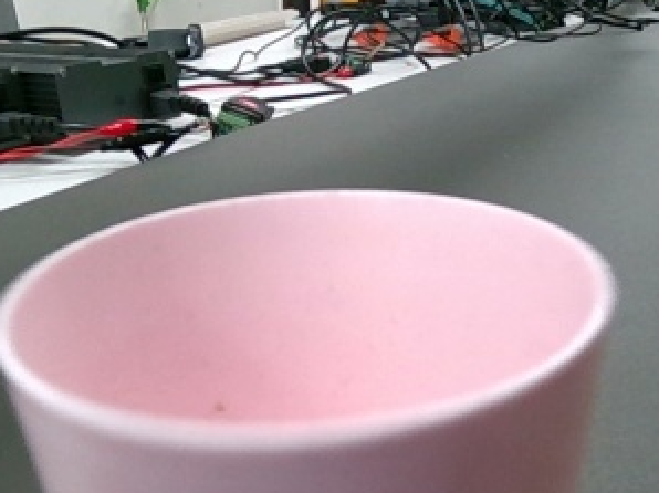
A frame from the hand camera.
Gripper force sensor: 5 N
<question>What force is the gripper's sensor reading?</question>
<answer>5 N</answer>
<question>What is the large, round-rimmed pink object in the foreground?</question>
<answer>A cup</answer>
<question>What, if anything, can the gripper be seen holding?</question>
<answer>No gripper fingers are visible, so it can't be seen holding anything.</answer>
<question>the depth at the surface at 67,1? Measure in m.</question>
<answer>2.700</answer>
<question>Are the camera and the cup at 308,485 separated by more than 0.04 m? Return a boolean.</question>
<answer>True</answer>
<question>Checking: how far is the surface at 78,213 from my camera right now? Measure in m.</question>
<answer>0.445</answer>
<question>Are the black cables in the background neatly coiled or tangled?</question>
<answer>Tangled</answer>
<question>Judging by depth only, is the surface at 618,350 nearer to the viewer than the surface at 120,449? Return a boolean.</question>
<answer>False</answer>
